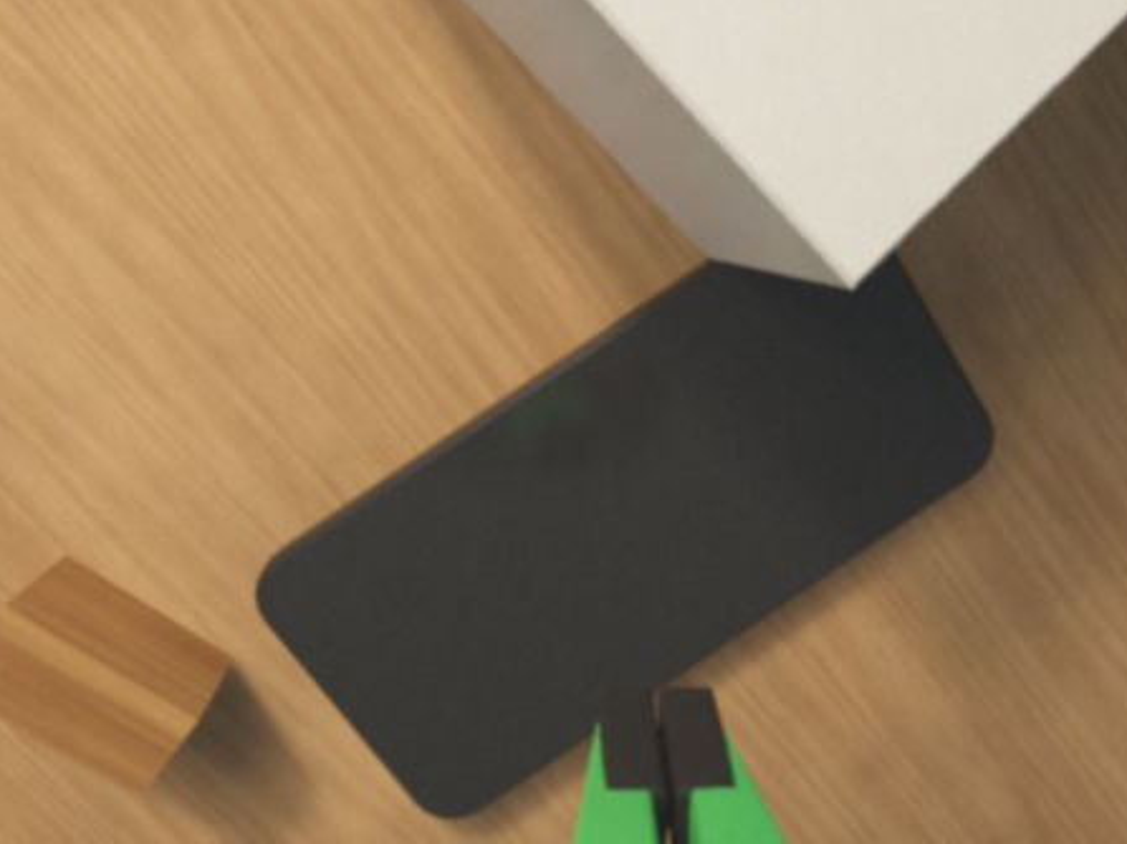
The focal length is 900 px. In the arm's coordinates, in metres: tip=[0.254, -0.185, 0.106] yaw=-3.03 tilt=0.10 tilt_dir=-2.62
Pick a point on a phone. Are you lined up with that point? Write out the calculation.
Phone: at (622, 519)
Spot straight below the gripper: (596, 539)
Error right in the image ≈ 0.006 m
Error up in the image ≈ 0.004 m
Image right, in the arm's axes = (cos(yaw), sin(yaw)) = (cos(-3.03), sin(-3.03)) = (-0.994, -0.111)
Image up, in the arm's axes = (-sin(yaw), cos(yaw)) = (0.111, -0.994)
Move = error right × image right + error up × image up = 0.006 × (-0.994, -0.111) + 0.004 × (0.111, -0.994) = (-0.006, -0.005) m
New position = tip + move = (0.254, -0.185) + (-0.006, -0.005) = (0.248, -0.190) m
Distance to move = √((-0.006)² + (-0.005)²) = 0.008 m
Lined up (within 0.02 m)? 0.008 < 0.02, so yes
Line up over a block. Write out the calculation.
Block: at (92, 673)
Spot straight below the gripper: (596, 539)
Error right in the image ≈ -0.094 m
Error up in the image ≈ -0.015 m
Image right, in the arm's axes = (cos(yaw), sin(yaw)) = (cos(-3.03), sin(-3.03)) = (-0.994, -0.111)
Image up, in the arm's axes = (-sin(yaw), cos(yaw)) = (0.111, -0.994)
Move = error right × image right + error up × image up = -0.094 × (-0.994, -0.111) + (-0.015) × (0.111, -0.994) = (0.092, 0.025) m
New position = tip + move = (0.254, -0.185) + (0.092, 0.025) = (0.346, -0.160) m
Distance to move = √(0.092² + 0.025²) = 0.095 m
Already lined up (within 0.02 m)? 0.095 ≥ 0.02, so no
